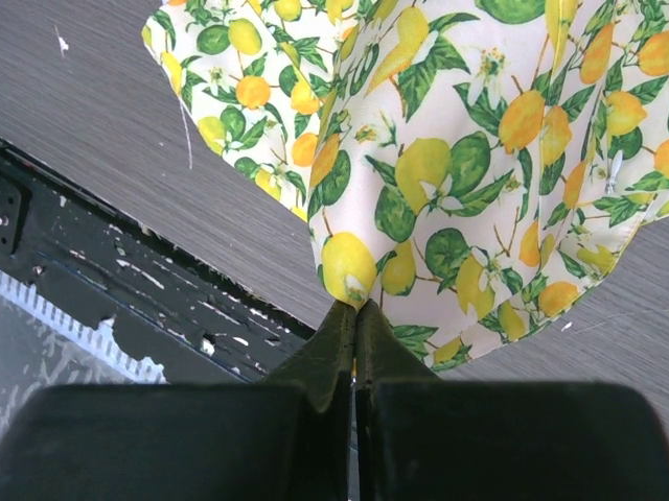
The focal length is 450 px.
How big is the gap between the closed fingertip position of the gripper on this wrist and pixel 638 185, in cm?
16.1

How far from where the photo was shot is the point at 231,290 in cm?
36.0

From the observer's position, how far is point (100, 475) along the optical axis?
31 mm

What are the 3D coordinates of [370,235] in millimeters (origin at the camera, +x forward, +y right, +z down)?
(134, 11, -4)

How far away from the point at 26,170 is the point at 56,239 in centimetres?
6.4

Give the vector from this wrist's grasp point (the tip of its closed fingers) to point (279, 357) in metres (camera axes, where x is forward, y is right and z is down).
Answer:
(0.206, -0.049, 0.064)

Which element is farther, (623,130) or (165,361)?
(165,361)

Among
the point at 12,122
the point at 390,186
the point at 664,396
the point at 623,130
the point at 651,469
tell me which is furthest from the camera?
the point at 12,122

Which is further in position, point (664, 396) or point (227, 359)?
point (227, 359)

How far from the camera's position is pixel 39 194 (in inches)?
15.94

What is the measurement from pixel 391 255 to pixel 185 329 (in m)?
0.285

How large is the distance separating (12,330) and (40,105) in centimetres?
21.9

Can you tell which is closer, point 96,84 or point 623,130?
point 623,130

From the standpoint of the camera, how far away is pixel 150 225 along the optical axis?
1.222 feet

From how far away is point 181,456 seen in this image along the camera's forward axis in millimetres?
32

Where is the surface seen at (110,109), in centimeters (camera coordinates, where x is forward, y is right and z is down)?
(36.2, -17.3, -11.0)

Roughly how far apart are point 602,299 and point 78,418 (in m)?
0.295

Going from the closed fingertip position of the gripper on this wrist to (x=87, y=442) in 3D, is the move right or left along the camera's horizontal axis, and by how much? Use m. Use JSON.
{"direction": "left", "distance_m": 0.024}

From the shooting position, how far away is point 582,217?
0.219 meters

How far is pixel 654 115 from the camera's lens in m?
0.204

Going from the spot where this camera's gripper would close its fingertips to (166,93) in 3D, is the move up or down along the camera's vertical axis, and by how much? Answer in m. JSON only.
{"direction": "up", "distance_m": 0.136}

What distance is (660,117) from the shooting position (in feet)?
0.668

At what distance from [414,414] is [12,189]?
47.1 cm

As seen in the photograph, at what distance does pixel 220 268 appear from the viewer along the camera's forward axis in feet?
1.171

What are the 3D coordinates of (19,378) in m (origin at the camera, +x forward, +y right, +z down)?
(0.465, -0.313, 0.128)

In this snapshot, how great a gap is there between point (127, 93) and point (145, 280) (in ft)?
0.484

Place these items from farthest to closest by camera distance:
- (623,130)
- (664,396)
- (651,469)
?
(664,396), (623,130), (651,469)
